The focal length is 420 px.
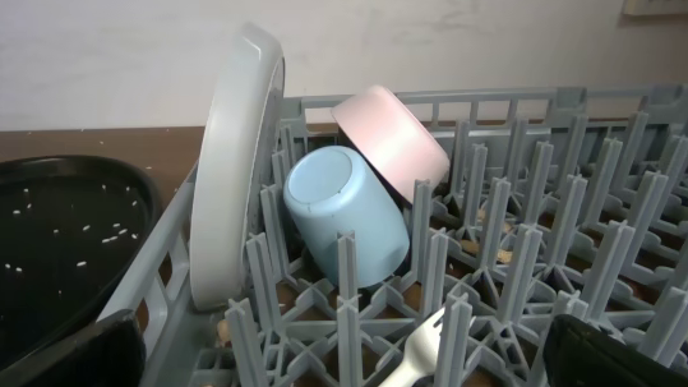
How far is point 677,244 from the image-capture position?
35.0 centimetres

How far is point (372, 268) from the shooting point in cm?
28.7

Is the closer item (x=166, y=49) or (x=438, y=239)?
(x=438, y=239)

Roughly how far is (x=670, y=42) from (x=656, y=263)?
15.19 inches

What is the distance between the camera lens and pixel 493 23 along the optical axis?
1.780 ft

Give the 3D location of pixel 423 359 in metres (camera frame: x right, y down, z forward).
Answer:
(0.046, 0.097, 0.245)

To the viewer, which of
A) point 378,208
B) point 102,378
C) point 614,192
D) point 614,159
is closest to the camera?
point 102,378

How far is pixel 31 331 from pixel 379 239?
0.866ft

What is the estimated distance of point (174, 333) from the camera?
0.234m

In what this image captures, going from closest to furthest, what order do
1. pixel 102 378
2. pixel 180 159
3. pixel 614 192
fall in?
pixel 102 378 → pixel 614 192 → pixel 180 159

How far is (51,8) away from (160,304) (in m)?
0.535

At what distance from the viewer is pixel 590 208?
0.361 metres

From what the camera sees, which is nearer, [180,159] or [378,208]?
[378,208]

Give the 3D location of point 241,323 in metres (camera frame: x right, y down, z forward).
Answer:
(-0.049, 0.062, 0.198)

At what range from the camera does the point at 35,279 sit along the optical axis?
34.7 cm

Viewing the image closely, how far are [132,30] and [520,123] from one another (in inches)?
20.28

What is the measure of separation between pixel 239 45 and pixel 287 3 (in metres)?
0.367

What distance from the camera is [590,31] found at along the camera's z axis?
544mm

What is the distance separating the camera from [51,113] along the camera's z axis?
2.062 ft

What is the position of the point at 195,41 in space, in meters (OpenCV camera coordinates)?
(-0.206, -0.211, 0.566)

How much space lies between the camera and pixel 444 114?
1.969 feet

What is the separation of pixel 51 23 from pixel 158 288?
53.2cm
